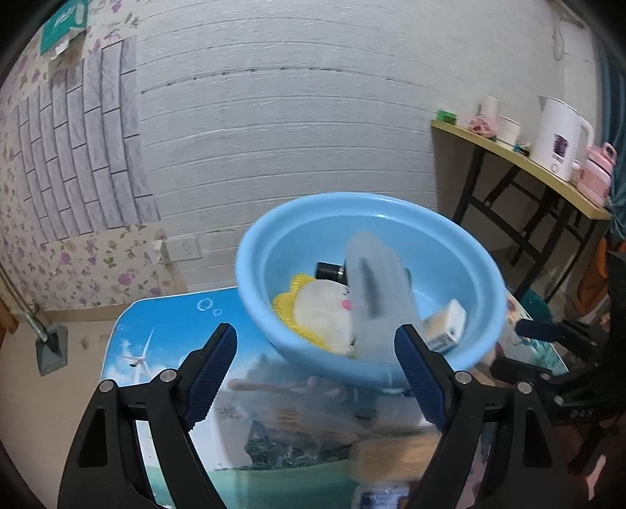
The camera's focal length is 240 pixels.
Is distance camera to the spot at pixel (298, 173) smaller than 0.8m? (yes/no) Yes
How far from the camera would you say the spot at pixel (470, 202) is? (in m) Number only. 0.717
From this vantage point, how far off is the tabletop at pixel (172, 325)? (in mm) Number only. 242
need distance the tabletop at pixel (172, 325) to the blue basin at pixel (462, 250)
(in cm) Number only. 35.1
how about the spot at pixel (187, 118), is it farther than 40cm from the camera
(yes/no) Yes
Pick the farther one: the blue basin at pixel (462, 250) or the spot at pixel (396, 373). blue basin at pixel (462, 250)
